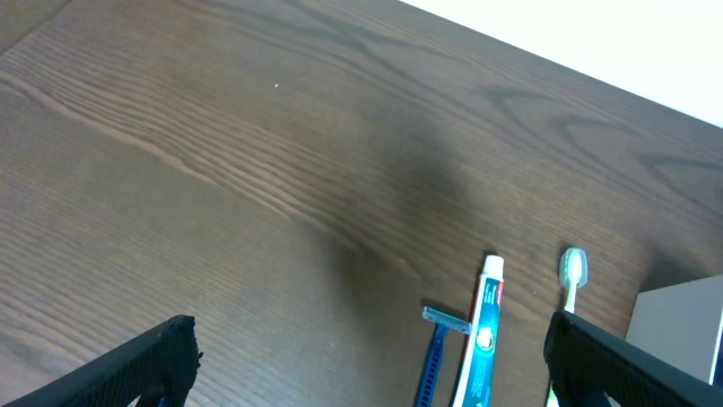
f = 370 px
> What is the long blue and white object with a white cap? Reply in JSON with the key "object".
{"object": "toothpaste tube"}
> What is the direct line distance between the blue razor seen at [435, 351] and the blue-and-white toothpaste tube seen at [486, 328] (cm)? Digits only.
5
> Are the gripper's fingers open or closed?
Open
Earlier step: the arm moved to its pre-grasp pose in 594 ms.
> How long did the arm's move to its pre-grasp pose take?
The move to the pre-grasp pose took 594 ms.
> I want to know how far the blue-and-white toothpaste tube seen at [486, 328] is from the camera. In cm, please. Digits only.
32
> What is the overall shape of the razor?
T-shaped
